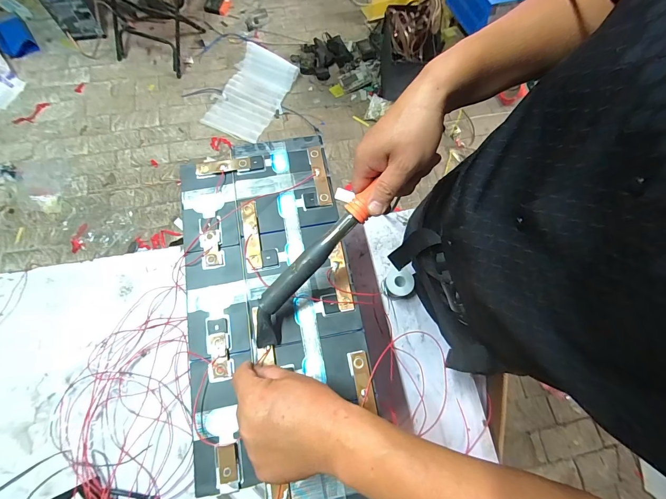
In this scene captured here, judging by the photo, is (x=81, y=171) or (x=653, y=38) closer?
(x=653, y=38)

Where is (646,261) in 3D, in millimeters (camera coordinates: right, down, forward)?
(186, 7, 191)

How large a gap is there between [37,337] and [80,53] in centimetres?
188.2

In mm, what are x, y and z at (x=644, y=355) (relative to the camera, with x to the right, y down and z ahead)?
(194, 66, 200)

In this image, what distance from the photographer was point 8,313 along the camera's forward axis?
603 millimetres

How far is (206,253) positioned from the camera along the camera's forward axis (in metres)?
0.450

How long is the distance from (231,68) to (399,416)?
1858 millimetres

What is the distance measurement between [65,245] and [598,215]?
1761 mm

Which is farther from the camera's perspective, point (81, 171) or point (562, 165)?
point (81, 171)

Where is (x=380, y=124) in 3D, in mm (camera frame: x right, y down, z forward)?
(50, -130, 334)

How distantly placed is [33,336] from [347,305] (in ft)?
1.988

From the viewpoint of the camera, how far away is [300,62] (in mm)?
1714

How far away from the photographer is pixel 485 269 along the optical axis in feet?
1.028

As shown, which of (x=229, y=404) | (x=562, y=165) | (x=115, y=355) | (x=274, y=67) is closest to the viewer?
(x=562, y=165)

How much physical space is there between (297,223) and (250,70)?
1607 millimetres

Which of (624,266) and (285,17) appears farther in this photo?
(285,17)

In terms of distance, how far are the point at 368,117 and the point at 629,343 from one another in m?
1.630

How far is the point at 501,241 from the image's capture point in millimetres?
298

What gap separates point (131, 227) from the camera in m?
1.400

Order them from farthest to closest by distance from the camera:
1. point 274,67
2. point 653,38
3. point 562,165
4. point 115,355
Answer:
point 274,67, point 115,355, point 562,165, point 653,38

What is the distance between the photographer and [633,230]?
19.8 centimetres

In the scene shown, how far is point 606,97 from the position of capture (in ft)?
0.680

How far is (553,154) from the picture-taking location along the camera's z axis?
24.6 cm
